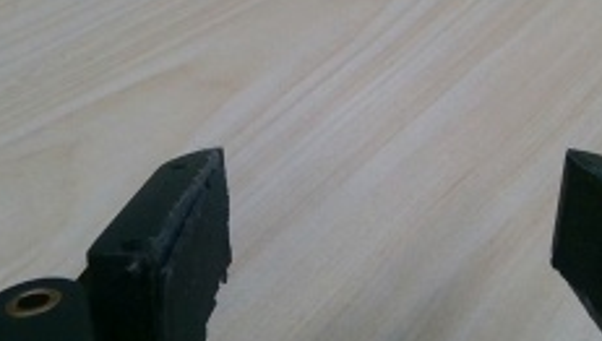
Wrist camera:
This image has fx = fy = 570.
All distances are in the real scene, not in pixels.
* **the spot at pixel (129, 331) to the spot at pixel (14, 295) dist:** 1.4 centimeters
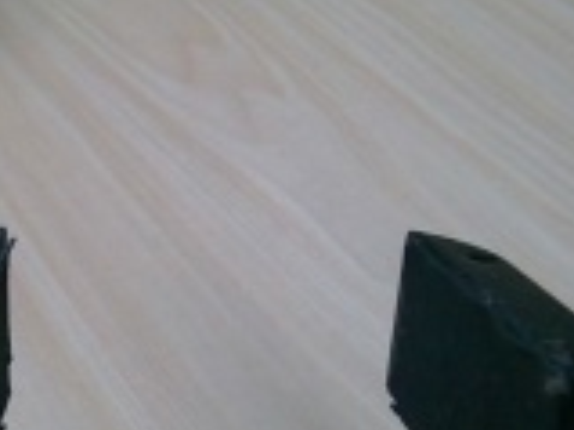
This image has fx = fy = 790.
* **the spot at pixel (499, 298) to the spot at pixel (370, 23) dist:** 25.5 centimeters
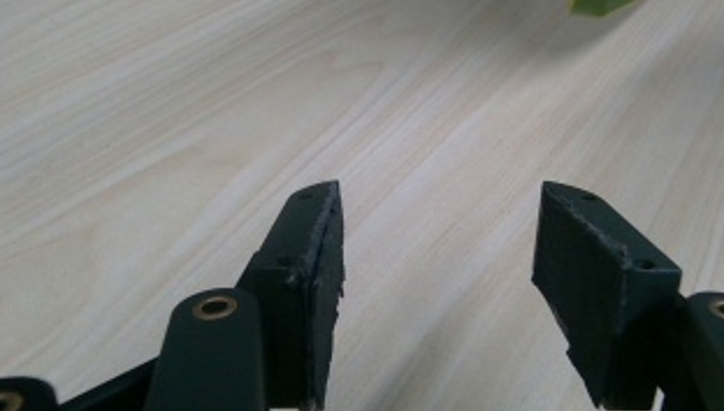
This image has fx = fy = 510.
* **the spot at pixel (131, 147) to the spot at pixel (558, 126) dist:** 17.2 centimeters
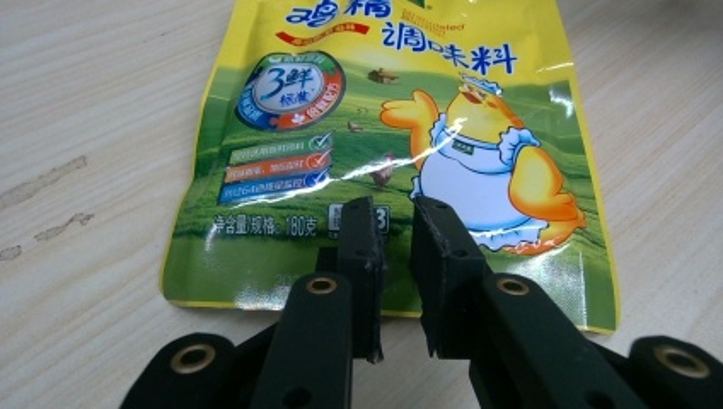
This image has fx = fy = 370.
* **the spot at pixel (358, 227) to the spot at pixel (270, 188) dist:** 4.7 centimeters
